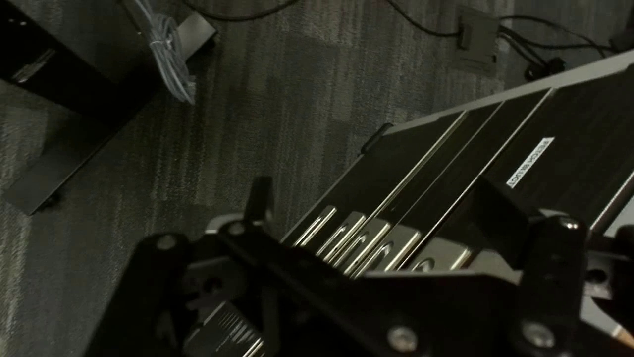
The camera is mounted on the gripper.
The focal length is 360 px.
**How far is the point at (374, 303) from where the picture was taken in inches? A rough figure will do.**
3 inches.

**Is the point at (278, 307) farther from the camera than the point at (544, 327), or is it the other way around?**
The point at (278, 307).

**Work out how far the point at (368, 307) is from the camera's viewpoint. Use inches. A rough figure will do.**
3 inches.

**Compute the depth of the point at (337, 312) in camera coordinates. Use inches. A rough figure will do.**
3 inches.

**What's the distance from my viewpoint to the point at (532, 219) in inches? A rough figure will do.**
4 inches.

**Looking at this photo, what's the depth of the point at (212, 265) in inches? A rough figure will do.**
4 inches.

